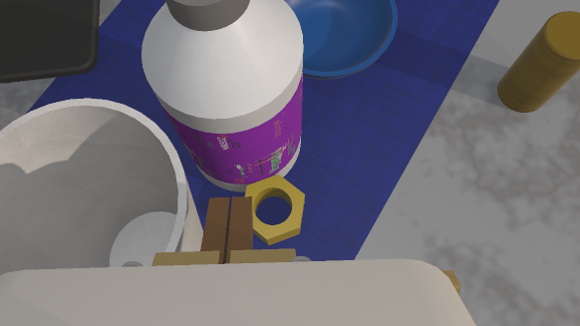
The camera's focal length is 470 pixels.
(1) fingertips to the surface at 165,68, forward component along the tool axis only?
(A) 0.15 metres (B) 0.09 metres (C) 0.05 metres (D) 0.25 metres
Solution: C
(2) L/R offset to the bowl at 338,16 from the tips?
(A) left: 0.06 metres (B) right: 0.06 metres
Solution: B
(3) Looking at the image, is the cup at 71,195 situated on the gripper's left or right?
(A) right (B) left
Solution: B
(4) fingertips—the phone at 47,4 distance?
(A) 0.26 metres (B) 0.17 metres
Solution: A
